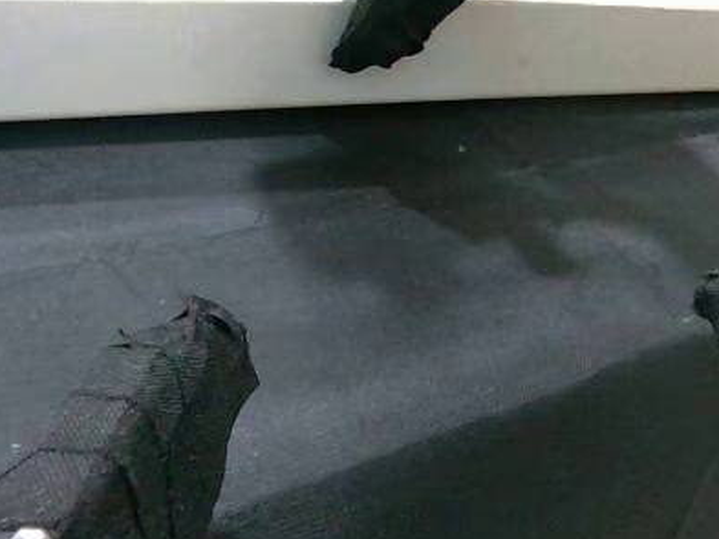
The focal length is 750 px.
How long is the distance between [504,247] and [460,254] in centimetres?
1.7

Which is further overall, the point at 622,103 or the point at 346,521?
the point at 622,103

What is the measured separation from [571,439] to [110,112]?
0.159 meters

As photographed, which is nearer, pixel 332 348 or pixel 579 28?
pixel 332 348

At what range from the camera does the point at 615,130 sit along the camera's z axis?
28.2 cm

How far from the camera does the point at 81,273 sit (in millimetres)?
197

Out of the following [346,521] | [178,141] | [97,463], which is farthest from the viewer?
[178,141]

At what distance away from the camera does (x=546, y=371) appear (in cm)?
20.2

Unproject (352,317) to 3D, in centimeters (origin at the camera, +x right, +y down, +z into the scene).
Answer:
(-0.1, 1.3, 20.2)

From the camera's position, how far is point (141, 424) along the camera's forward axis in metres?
0.079

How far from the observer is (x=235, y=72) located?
0.216 meters

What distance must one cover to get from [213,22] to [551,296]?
12.6 centimetres

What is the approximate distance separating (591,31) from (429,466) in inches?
7.34

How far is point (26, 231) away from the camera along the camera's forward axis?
0.206 meters

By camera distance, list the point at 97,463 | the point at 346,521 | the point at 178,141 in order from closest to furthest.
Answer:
the point at 97,463 → the point at 346,521 → the point at 178,141

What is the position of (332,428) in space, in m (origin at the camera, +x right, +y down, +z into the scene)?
(-0.006, 0.037, 0.175)

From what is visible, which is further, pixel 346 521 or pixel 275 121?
pixel 275 121

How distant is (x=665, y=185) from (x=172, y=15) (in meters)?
0.189

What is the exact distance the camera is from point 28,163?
0.210 metres

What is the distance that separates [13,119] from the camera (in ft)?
0.647

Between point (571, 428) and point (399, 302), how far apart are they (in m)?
0.062

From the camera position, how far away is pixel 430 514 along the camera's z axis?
19.5 cm

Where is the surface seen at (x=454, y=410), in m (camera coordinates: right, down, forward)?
(0.024, 0.035, 0.187)
